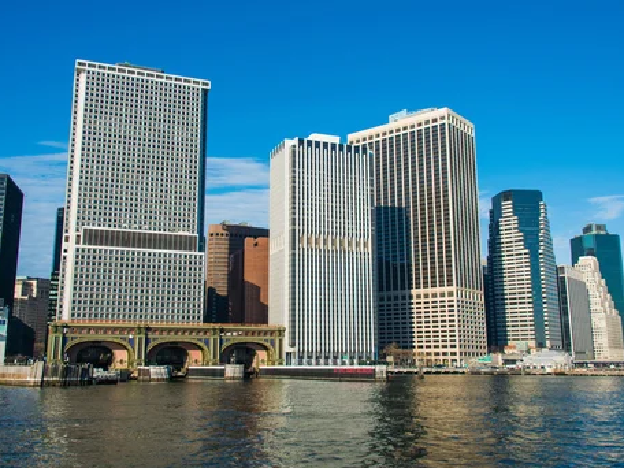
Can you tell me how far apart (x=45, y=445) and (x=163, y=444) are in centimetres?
981

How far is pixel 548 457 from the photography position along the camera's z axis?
53803 mm

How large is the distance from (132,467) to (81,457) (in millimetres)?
6177

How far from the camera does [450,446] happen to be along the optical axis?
58.2 metres

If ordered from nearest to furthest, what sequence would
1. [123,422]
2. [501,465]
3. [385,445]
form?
[501,465], [385,445], [123,422]

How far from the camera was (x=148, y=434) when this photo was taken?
63173 millimetres

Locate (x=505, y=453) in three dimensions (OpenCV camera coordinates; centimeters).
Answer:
(1611, 1830, 5506)

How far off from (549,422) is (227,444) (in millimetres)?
41840

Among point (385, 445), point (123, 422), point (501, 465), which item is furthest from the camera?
point (123, 422)

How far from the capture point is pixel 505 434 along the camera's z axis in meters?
66.9

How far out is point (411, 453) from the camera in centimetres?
5443

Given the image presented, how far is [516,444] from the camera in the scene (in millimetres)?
60462

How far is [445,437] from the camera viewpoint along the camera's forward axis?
6435 cm

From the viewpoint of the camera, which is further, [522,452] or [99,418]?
[99,418]

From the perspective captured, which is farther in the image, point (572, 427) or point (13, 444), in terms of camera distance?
point (572, 427)

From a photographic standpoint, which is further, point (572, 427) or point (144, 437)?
point (572, 427)

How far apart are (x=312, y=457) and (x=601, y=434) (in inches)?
1345

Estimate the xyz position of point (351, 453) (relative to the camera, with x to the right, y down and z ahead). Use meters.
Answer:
(3.19, 18.02, 54.10)

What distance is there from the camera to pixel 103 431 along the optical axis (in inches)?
2550

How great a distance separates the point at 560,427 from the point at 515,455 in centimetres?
2238

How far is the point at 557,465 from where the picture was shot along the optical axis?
165 ft

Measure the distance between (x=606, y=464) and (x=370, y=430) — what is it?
24243 millimetres

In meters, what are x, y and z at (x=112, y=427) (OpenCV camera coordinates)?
(-20.51, 19.96, 67.76)
